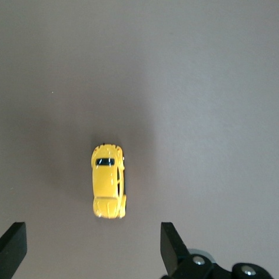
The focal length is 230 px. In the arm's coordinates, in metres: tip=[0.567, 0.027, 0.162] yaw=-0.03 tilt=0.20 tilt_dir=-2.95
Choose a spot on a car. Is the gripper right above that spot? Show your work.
Car: at (109, 188)
Spot straight below the gripper: (123, 169)
Error right in the image ≈ -0.016 m
Error up in the image ≈ -0.020 m
Image right, in the arm's axes = (cos(yaw), sin(yaw)) = (cos(-0.03), sin(-0.03)) = (1.000, -0.030)
Image up, in the arm's axes = (-sin(yaw), cos(yaw)) = (0.030, 1.000)
Move = error right × image right + error up × image up = -0.016 × (1.000, -0.030) + (-0.020) × (0.030, 1.000) = (-0.017, -0.020) m
Goal = tip + move = (0.567, 0.027) + (-0.017, -0.020) = (0.550, 0.007) m
Length of the move = √((-0.017)² + (-0.020)²) = 0.026 m
Lined up (within 0.02 m)? 0.026 ≥ 0.02, so no
